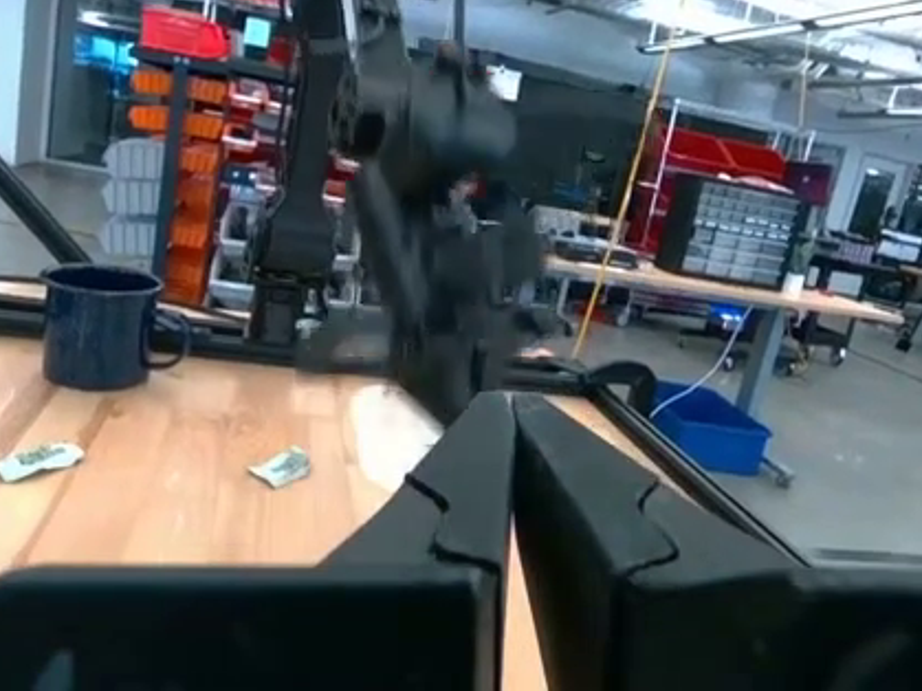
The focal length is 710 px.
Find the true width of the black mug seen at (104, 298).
approx. 5.2 inches
